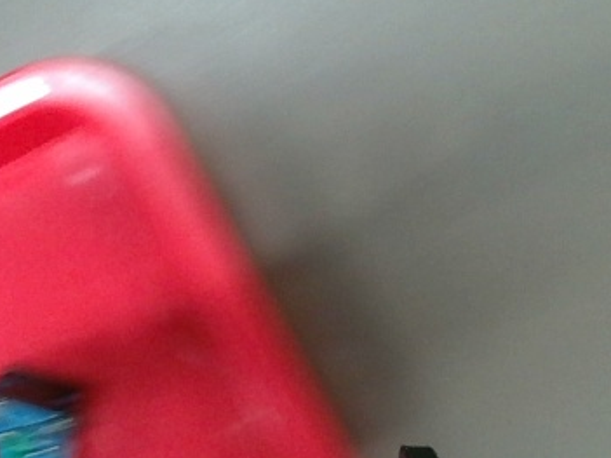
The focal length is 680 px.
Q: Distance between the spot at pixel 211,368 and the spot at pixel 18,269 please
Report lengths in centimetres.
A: 8 cm
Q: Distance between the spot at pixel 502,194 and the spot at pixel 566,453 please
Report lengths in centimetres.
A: 12 cm
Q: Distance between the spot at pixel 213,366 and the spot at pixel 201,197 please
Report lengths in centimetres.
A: 8 cm
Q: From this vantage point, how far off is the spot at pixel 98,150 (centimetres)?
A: 24 cm
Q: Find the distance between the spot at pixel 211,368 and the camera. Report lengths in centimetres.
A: 27 cm
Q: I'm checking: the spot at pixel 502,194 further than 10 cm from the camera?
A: Yes
